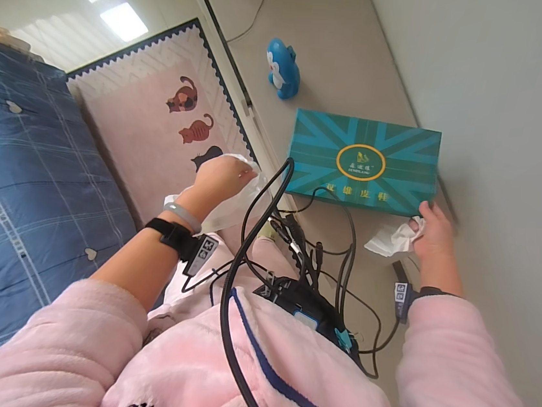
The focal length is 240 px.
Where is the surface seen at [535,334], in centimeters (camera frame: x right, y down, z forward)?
(57.8, 28.5, 53.6)

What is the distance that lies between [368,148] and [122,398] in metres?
0.568

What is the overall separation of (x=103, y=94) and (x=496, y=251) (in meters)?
1.715

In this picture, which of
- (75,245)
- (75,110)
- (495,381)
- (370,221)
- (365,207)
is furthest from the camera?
(75,110)

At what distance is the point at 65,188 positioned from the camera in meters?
0.965

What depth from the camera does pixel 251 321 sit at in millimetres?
223

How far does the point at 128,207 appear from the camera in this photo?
4.131ft

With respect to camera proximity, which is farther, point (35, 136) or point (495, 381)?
point (35, 136)

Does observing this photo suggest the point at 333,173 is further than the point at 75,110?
No

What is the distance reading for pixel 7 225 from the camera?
0.800 metres

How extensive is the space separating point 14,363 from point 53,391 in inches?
1.85

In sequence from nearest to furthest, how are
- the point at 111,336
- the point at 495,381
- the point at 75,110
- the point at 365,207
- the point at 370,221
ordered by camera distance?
the point at 111,336 < the point at 495,381 < the point at 365,207 < the point at 370,221 < the point at 75,110

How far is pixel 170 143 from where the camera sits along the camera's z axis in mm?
1293

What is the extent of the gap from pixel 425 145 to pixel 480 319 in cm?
35.7

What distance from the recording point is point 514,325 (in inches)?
23.12

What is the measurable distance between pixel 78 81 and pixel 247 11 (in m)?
1.089

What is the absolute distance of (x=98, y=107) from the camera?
1.265m

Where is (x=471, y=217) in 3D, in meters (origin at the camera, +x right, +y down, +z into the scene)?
(0.522, 0.037, 0.638)

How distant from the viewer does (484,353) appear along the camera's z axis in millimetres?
316

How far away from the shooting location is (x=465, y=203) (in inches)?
25.55

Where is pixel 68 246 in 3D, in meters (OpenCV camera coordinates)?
(-0.747, 0.158, 0.904)

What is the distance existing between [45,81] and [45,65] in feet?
0.325
